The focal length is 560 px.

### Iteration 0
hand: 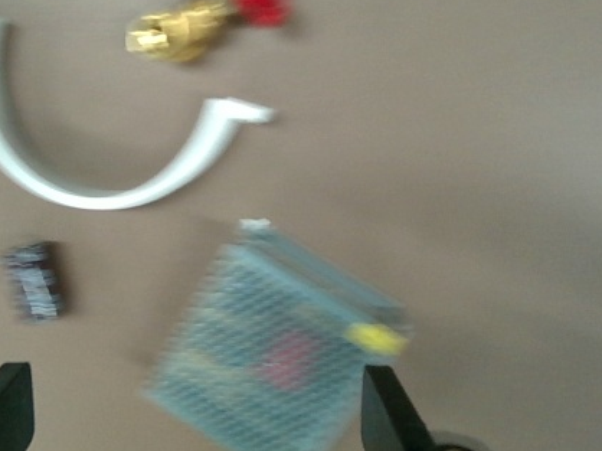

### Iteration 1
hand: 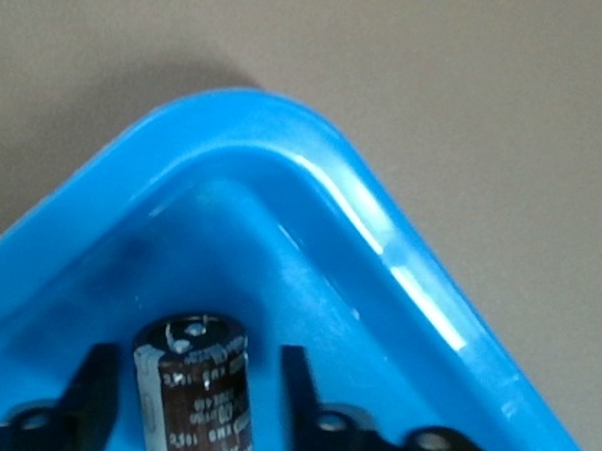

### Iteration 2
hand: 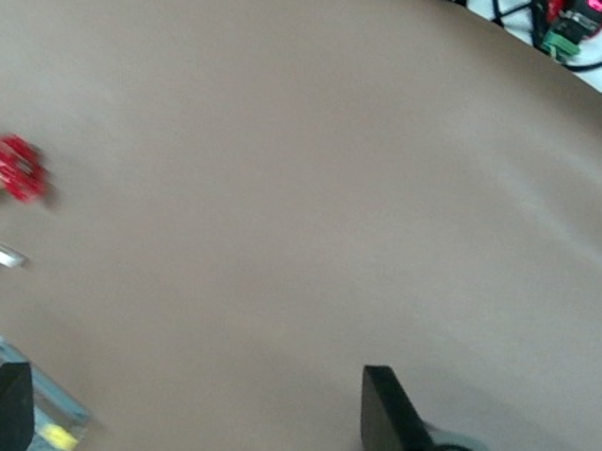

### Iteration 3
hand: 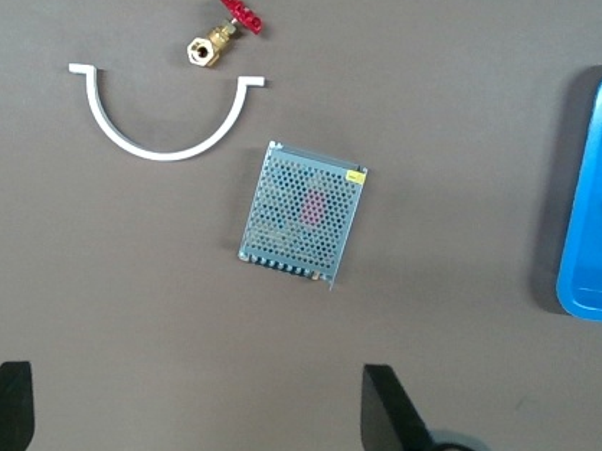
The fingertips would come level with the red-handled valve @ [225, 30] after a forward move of forty centimetres.
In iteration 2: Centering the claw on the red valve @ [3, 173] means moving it fifteen centimetres left and five centimetres up.
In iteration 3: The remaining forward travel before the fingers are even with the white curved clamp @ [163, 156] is forty-one centimetres.
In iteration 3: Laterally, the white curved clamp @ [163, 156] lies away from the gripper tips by six centimetres left.
